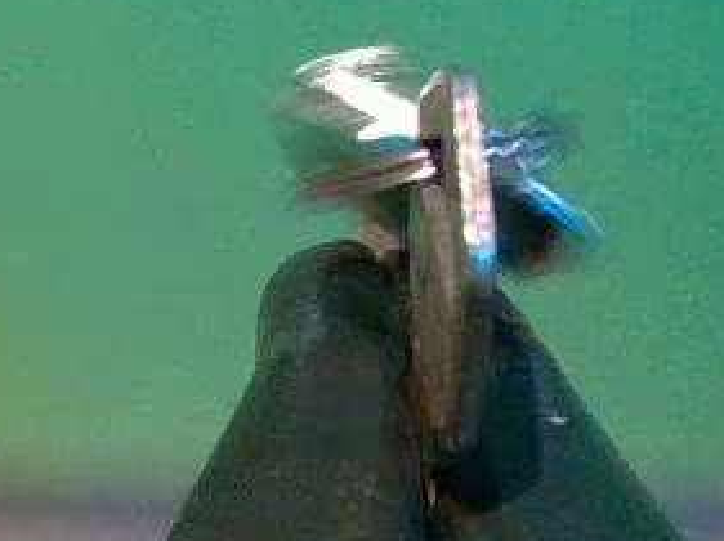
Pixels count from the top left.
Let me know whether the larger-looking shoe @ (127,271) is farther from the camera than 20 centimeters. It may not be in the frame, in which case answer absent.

absent

camera distance: pixel (611,14) less than pixel (452,264)?

No

Can the camera see the keys right now?

Yes

